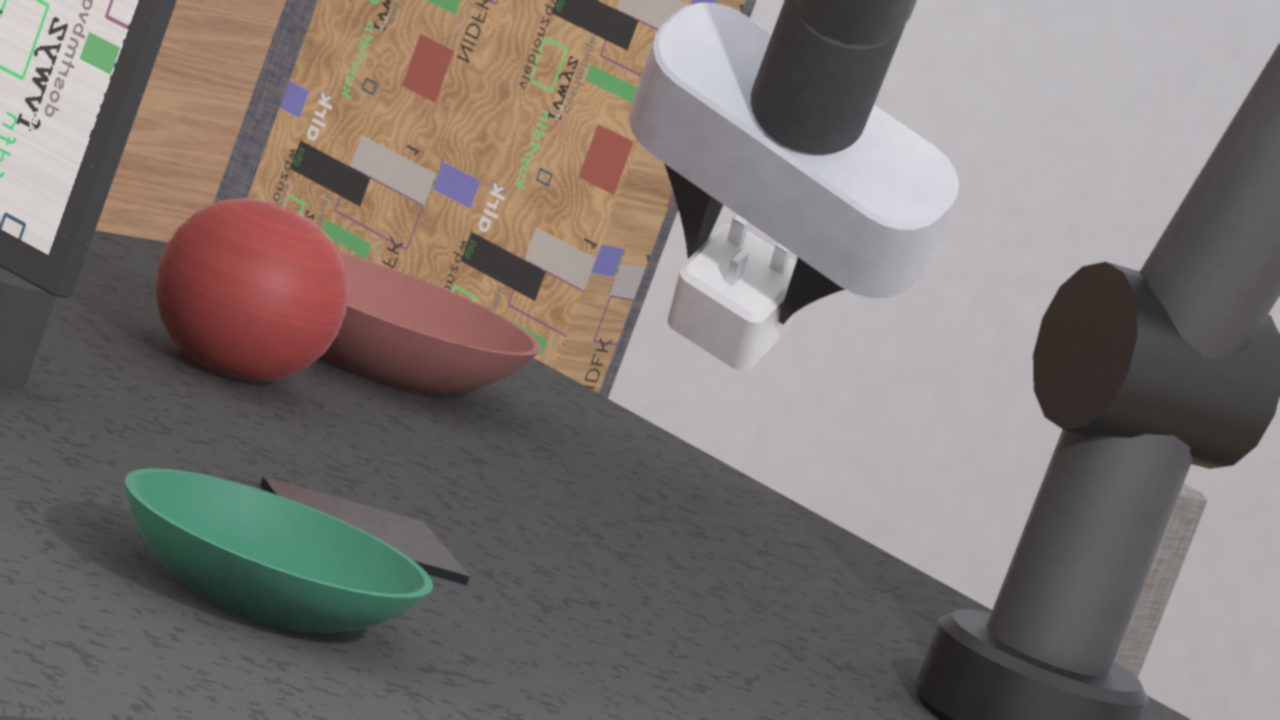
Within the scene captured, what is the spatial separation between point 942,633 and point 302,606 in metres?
0.349

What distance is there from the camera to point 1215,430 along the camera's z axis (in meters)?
2.132

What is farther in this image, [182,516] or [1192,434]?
[1192,434]

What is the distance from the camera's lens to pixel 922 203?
7.561 feet

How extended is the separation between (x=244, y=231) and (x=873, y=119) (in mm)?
266

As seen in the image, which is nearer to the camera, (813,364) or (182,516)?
(182,516)

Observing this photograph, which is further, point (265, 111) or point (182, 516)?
point (265, 111)

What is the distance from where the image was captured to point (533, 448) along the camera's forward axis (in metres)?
2.372

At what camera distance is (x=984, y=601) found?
603.8cm

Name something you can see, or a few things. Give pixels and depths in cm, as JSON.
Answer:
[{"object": "bowl", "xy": [422, 334], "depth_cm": 234.8}]

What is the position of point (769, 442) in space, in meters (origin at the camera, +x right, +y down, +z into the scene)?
(0.145, 0.093, 6.390)

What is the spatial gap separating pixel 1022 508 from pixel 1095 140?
15.68 inches

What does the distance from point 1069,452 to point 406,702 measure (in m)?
0.362

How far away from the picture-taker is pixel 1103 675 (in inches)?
84.95

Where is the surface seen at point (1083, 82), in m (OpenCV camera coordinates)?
(0.473, -0.296, 6.072)

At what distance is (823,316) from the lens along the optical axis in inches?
250.20

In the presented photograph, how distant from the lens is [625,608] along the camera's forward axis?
7.018 ft

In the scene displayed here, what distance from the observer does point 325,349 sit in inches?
89.98
